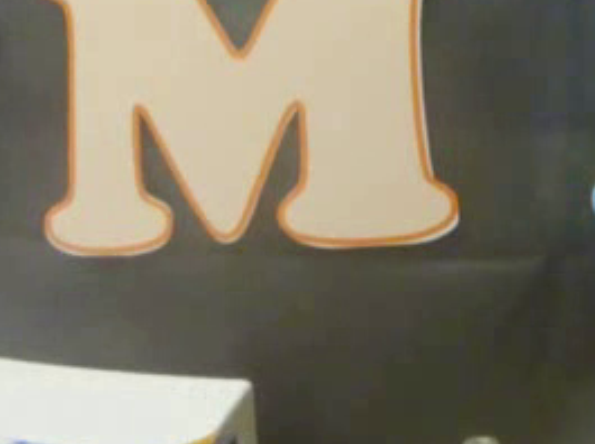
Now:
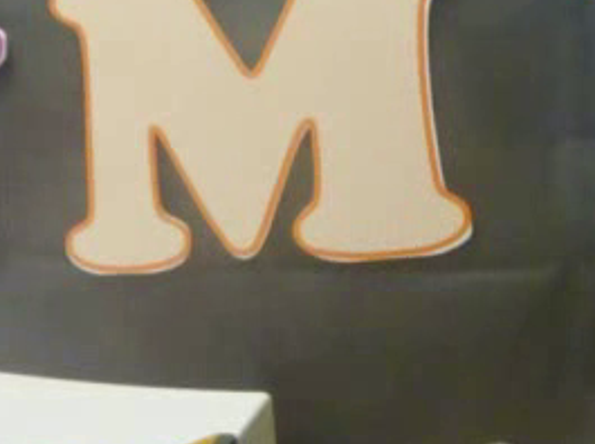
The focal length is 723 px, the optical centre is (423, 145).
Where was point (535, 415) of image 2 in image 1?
[514, 408]
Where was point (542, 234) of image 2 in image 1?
[528, 224]
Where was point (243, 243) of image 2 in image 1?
[226, 226]
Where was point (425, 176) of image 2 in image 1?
[413, 162]
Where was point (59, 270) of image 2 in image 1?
[36, 251]
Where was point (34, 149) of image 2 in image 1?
[15, 126]
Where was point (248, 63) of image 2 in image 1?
[236, 44]
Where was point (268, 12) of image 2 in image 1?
out of view
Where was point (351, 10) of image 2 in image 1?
out of view
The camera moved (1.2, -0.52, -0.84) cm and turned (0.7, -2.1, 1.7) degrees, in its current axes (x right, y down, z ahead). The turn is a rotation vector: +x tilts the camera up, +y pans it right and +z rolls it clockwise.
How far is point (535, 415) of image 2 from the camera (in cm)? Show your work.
Match in image 1: (514, 408)
Lens distortion: too large to triangulate
Depth by eye ≈ 59.0 cm
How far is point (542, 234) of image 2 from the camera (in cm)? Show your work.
Match in image 1: (528, 224)
Lens distortion: too large to triangulate
Depth by eye ≈ 59.7 cm
